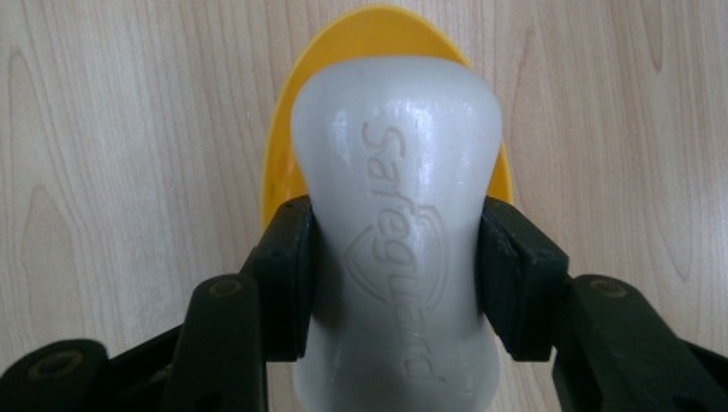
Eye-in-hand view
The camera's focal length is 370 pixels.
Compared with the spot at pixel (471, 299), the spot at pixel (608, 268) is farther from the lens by 0.088 meters.
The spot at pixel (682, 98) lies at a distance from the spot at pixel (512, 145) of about 0.084 meters.
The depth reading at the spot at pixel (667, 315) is 0.175 meters.
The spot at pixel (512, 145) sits 0.172 meters from the camera.
